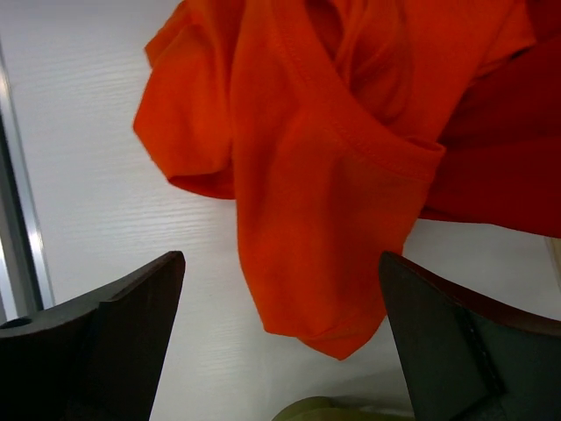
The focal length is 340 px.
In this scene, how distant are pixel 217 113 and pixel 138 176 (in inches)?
4.44

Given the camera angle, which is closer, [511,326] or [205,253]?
[511,326]

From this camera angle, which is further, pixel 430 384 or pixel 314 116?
pixel 314 116

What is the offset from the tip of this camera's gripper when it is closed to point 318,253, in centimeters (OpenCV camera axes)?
(2.2, 0.4, 5.5)

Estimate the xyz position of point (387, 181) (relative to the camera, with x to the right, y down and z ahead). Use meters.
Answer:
(0.055, -0.018, 0.182)

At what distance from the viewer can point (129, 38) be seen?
0.255 m

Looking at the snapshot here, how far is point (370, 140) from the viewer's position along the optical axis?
6.70 inches

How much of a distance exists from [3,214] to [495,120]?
1.209 ft

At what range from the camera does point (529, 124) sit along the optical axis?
211 millimetres

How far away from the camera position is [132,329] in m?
0.099

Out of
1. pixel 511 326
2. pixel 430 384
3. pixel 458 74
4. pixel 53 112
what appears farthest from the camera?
pixel 53 112

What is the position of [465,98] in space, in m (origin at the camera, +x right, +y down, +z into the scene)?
(0.113, -0.072, 0.213)

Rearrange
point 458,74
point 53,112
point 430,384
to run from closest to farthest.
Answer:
point 430,384 < point 458,74 < point 53,112

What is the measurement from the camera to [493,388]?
6.8cm

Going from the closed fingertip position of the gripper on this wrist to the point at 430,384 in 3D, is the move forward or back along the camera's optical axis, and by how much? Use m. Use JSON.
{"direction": "back", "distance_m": 0.051}

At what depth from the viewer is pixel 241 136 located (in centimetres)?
18.9

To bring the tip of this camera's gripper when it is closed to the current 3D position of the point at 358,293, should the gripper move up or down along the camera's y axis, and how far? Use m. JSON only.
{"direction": "down", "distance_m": 0.032}

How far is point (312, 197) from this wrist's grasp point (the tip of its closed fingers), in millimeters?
54

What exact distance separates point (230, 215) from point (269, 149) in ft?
0.322

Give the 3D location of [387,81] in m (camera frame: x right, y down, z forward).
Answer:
(0.058, -0.075, 0.191)

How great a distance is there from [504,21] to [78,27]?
28.8 centimetres

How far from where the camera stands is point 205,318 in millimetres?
290

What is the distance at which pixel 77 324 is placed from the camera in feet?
0.242

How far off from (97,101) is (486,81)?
272mm

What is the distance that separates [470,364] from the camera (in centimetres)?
7.7

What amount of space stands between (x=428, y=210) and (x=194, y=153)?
5.65 inches

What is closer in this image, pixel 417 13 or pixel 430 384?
pixel 430 384
